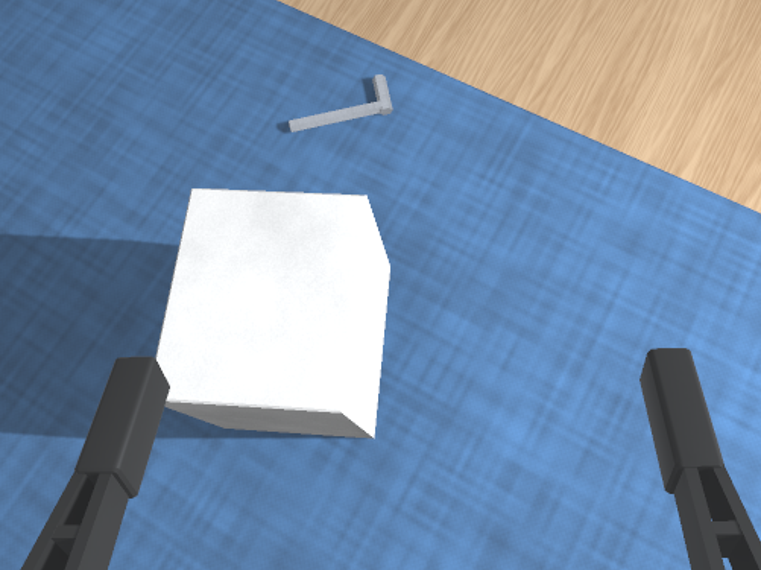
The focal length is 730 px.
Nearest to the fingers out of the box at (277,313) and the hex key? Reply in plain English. Between the box and the hex key, the closer to the fingers is the box.
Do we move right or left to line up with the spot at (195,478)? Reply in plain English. Relative to my fingers, the spot at (195,478) is on my left.
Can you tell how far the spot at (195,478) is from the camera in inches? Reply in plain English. The distance from the camera to the spot at (195,478) is 12.7 inches.
